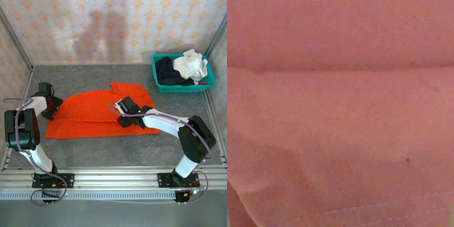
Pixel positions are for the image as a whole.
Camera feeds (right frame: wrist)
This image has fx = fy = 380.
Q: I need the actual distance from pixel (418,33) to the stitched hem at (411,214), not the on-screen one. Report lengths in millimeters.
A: About 77 mm
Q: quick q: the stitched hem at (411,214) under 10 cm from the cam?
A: No
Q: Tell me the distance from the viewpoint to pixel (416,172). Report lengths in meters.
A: About 0.161 m
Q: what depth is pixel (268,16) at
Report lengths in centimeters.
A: About 14.9 cm
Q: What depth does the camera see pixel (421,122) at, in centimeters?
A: About 16.1 cm
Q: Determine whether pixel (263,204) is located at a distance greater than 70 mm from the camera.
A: Yes
